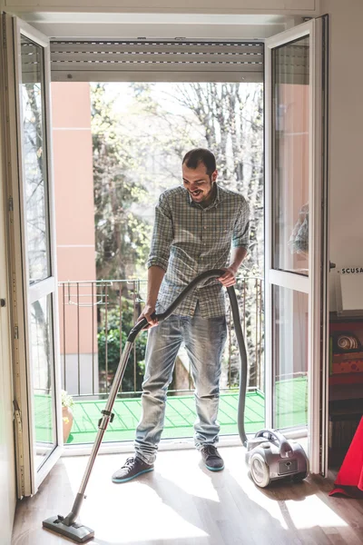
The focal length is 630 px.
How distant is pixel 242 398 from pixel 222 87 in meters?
5.44

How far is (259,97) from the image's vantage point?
25.0 feet

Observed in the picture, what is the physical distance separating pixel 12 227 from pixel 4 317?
1.41 ft

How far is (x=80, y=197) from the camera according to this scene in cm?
844

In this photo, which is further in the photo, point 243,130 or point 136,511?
point 243,130

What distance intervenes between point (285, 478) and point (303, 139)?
163 cm

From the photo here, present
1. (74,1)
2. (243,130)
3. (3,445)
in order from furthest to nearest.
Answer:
(243,130), (74,1), (3,445)

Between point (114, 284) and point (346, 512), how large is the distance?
6542mm

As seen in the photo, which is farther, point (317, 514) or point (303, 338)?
point (303, 338)

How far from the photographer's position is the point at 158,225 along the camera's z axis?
3.05 m

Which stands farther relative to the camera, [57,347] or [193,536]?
[57,347]

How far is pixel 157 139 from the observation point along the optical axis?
8531 millimetres

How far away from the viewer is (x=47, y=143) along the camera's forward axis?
10.6 ft

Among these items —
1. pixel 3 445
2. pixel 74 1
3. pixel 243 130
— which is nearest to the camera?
pixel 3 445

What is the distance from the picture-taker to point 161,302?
3137mm

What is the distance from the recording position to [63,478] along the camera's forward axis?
3.16 meters

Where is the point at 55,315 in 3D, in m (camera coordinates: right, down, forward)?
(-0.67, 0.23, 3.36)

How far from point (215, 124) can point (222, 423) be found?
4.73 meters

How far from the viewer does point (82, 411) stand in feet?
15.3

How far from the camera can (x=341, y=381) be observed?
3342mm

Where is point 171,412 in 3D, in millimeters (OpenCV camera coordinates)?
(-69, 1021, 4598)

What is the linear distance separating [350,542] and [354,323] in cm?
124

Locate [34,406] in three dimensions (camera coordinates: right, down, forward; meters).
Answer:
(-0.70, 0.63, 2.99)
